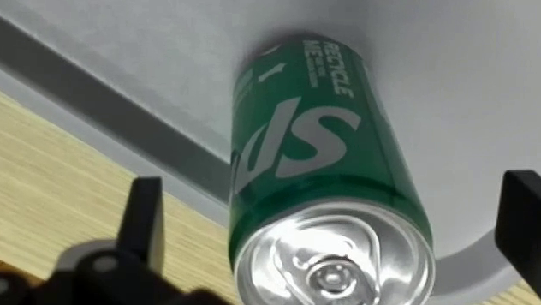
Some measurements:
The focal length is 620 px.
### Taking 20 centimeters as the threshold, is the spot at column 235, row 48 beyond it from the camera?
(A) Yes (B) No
A

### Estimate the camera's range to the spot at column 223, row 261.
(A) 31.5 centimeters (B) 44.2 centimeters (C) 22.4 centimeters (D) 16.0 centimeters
A

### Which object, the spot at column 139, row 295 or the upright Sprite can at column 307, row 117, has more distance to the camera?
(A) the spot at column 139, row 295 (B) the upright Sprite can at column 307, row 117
B

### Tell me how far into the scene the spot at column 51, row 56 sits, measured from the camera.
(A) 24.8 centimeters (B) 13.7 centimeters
A

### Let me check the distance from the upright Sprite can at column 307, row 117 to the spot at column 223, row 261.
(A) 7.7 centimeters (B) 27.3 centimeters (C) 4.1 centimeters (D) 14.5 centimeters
D

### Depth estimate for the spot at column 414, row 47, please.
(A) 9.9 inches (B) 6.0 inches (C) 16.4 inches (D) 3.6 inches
A

